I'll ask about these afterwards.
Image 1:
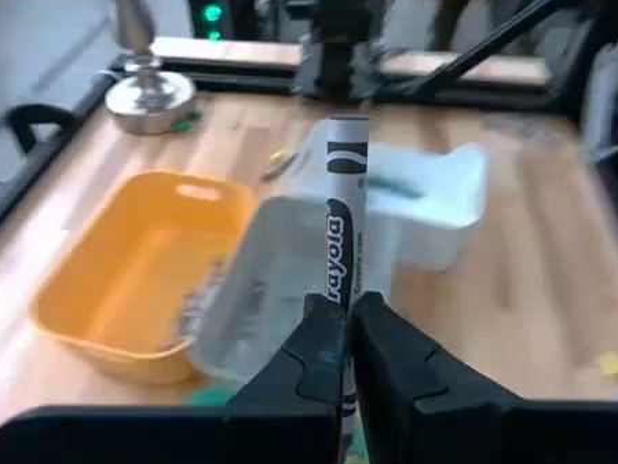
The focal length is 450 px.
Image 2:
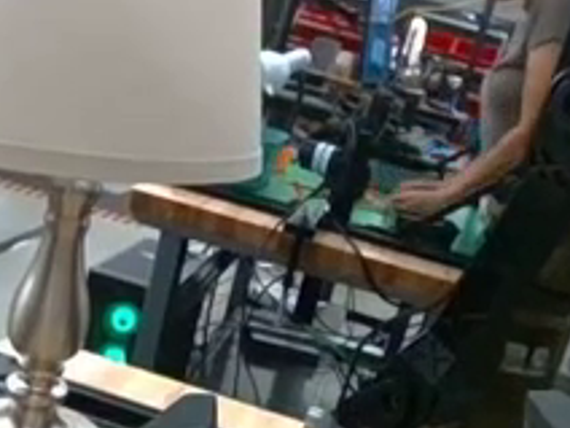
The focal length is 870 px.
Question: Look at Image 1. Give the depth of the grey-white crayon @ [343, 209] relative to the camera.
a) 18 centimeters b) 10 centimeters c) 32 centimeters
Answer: b

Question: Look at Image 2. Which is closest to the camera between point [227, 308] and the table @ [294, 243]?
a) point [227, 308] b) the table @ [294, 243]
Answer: b

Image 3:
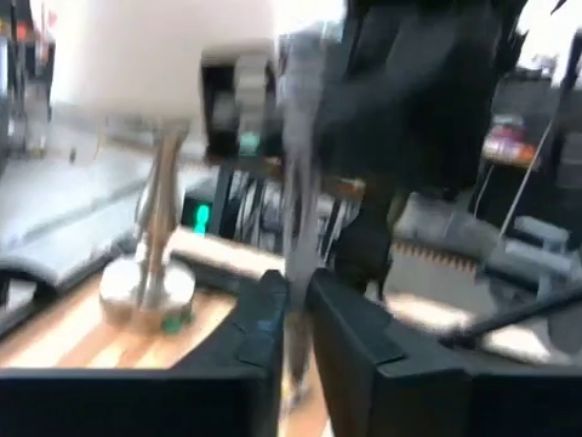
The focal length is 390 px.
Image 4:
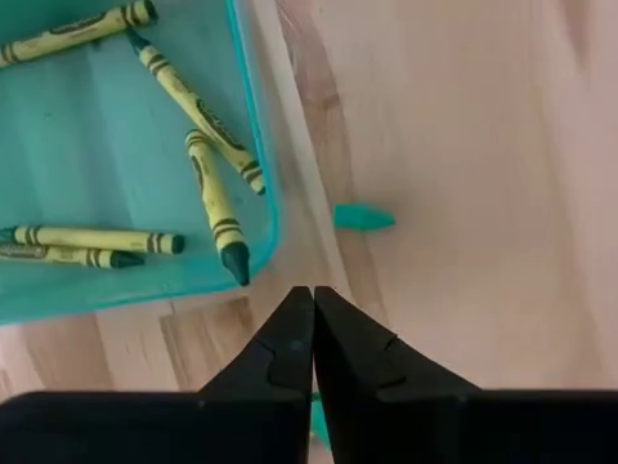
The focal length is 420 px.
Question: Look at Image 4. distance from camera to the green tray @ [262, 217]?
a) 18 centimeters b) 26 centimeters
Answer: a

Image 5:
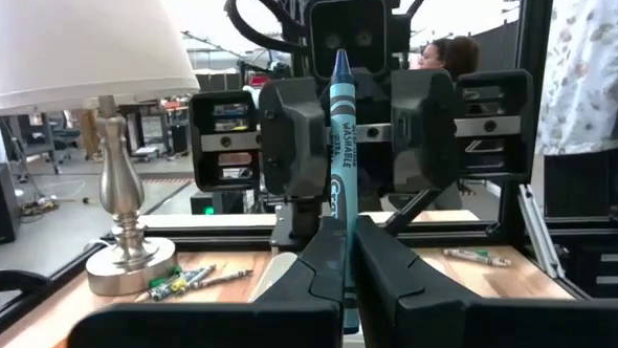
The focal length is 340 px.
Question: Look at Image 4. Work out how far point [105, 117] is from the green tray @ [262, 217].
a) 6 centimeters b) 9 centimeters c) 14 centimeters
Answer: b

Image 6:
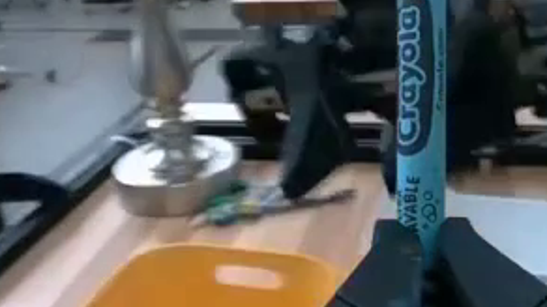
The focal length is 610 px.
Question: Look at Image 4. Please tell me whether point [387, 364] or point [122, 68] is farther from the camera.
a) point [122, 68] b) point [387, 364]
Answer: a

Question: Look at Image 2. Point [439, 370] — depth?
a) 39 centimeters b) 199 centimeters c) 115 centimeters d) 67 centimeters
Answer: d

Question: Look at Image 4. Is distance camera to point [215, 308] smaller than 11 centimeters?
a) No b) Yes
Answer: a

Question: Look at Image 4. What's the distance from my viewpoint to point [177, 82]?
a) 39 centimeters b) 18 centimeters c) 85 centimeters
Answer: b

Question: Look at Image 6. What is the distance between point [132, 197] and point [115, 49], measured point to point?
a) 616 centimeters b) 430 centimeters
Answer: b

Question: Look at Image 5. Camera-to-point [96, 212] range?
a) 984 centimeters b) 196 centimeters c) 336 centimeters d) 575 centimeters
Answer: c

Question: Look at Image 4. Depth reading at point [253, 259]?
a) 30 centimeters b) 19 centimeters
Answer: b

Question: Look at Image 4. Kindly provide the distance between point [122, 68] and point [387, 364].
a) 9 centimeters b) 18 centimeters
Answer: b

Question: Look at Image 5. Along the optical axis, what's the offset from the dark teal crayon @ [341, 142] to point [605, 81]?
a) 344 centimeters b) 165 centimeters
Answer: b

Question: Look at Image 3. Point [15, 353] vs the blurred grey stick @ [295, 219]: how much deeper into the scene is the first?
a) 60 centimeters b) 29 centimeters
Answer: b

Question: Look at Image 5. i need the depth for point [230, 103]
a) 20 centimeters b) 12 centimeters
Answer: a

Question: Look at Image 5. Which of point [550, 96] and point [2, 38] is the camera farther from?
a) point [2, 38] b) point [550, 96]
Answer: b

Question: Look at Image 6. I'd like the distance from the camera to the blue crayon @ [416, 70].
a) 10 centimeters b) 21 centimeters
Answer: a

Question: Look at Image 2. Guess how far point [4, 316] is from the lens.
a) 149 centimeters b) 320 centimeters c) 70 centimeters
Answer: b

